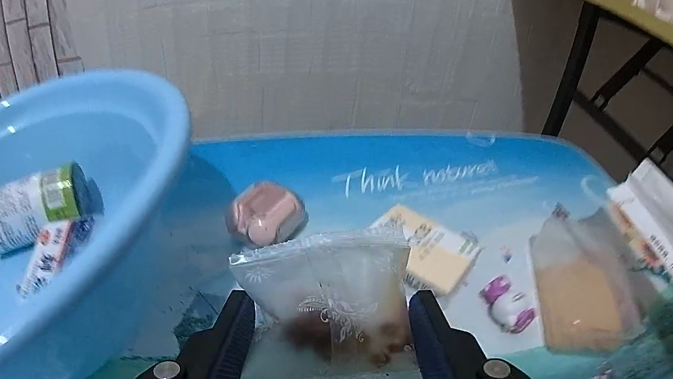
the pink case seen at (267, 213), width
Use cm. The pink case seen at (267, 213): about 4.2 centimetres.
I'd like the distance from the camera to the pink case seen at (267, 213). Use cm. 21.8 centimetres, roughly.
